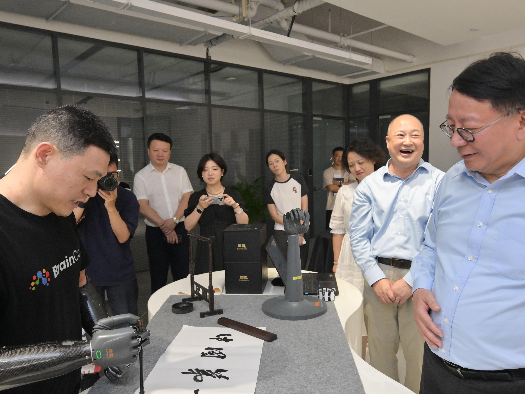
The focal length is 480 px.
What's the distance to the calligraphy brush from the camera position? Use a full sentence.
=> Relative to the camera, the calligraphy brush sits at a depth of 1.32 metres.
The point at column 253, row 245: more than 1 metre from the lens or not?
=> yes
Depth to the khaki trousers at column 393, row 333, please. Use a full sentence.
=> In this image, the depth of the khaki trousers at column 393, row 333 is roughly 2.29 metres.
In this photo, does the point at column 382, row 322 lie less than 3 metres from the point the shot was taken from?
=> yes
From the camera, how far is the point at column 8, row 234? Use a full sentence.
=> The z-distance from the camera to the point at column 8, row 234 is 1.37 metres.
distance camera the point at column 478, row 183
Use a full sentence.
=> The camera is separated from the point at column 478, row 183 by 1.48 metres.
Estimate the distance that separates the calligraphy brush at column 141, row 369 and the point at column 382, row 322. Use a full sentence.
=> distance from the calligraphy brush at column 141, row 369 to the point at column 382, row 322 is roughly 1.30 metres
